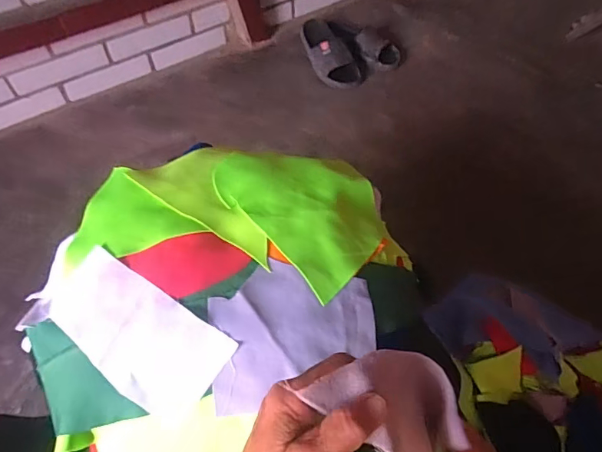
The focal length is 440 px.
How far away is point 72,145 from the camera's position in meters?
1.147

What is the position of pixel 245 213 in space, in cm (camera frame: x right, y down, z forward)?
(-5.3, -1.2, 42.2)

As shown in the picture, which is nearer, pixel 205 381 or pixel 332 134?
pixel 205 381

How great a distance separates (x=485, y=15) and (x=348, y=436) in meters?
1.606

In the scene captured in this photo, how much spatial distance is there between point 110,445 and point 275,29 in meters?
1.267

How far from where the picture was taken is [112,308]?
14.79 inches

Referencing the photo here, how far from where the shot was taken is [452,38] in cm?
146.0

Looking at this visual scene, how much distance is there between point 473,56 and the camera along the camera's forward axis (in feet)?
4.649

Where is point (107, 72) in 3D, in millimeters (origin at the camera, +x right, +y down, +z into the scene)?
(-499, -396, 1139)

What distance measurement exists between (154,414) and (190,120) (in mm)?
959

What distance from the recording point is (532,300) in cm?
90.7

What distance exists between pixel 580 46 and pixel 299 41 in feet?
2.986

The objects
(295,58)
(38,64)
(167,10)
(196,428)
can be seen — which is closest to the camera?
(196,428)

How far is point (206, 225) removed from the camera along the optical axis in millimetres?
412

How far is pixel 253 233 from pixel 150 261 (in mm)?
94

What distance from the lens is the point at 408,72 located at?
4.198ft

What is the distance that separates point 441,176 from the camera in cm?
103.2

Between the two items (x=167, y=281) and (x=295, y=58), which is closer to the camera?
(x=167, y=281)

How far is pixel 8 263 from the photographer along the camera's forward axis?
0.904 m

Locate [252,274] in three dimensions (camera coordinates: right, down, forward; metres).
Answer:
(-0.043, 0.042, 0.386)

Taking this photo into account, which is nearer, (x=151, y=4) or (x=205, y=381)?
(x=205, y=381)

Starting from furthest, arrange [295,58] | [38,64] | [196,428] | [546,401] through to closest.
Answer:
[295,58]
[38,64]
[546,401]
[196,428]

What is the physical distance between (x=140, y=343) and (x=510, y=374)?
25.18 inches
